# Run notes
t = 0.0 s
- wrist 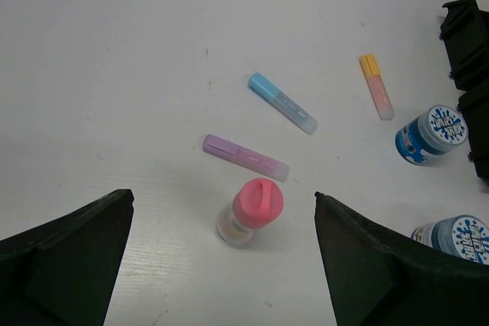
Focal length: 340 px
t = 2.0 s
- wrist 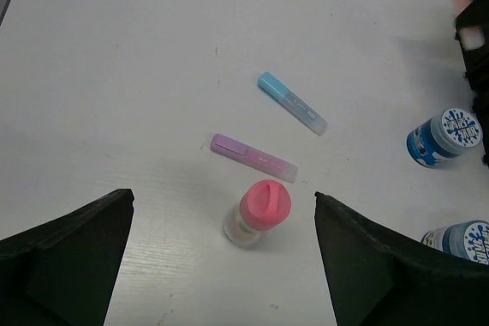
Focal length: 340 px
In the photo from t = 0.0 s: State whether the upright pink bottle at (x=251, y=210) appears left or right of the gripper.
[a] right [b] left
[a] right
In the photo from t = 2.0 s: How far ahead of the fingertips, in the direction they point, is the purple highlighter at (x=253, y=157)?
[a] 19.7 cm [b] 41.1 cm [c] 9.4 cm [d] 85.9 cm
[a] 19.7 cm
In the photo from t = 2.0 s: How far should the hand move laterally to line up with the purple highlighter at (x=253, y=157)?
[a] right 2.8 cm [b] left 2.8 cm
[a] right 2.8 cm
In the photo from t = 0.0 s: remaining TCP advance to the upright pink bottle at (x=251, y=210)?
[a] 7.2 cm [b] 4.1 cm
[a] 7.2 cm
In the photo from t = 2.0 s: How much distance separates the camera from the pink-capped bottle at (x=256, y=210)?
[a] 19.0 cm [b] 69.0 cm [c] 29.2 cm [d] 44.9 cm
[c] 29.2 cm
